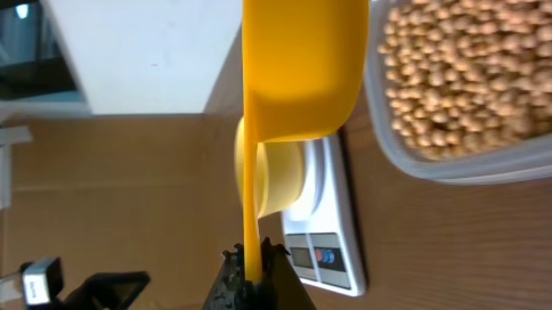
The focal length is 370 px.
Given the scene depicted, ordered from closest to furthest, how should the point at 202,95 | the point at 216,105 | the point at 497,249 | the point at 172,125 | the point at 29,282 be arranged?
the point at 497,249
the point at 29,282
the point at 216,105
the point at 202,95
the point at 172,125

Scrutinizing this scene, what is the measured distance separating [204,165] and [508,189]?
105.6cm

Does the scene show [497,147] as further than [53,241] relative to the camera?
No

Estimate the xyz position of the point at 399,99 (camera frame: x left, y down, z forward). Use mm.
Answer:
(-66, -30, 204)

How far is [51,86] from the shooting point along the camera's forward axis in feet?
3.56

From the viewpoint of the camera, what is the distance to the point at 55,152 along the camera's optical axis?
1.07 metres

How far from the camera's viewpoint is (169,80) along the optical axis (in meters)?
0.96

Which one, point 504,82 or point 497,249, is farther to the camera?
point 497,249

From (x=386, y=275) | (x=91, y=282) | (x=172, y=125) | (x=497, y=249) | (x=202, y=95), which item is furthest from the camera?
(x=172, y=125)

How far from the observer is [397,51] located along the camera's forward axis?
20.8 cm

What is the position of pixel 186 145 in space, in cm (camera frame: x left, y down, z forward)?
(29.9, -3.2, 121.2)

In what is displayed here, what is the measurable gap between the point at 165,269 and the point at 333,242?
870 millimetres

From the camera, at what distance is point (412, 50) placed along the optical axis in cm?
19.9

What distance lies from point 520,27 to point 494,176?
6.2 cm

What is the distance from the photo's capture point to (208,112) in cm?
111.6

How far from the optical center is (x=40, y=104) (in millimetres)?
1082

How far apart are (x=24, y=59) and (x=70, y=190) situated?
414 millimetres

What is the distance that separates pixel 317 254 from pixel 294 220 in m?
0.05

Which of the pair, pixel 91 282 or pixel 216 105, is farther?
pixel 216 105

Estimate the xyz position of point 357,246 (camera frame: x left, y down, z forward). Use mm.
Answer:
(-78, 89, 369)

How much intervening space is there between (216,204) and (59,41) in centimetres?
56.9

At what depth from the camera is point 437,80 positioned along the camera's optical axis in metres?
0.18

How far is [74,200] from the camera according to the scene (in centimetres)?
105.9
